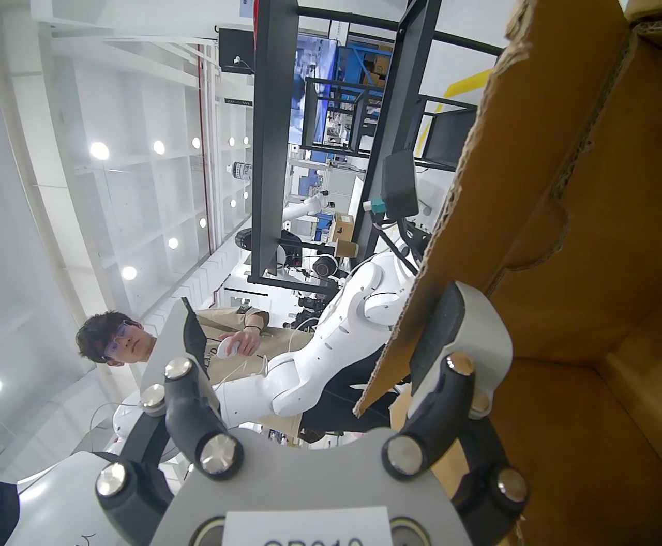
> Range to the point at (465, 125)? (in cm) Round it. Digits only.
140
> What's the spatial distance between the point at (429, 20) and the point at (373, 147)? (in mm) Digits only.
386
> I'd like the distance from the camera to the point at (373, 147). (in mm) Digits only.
826
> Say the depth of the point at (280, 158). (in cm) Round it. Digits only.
81
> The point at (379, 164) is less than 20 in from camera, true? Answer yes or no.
No
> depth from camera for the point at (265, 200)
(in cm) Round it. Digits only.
71
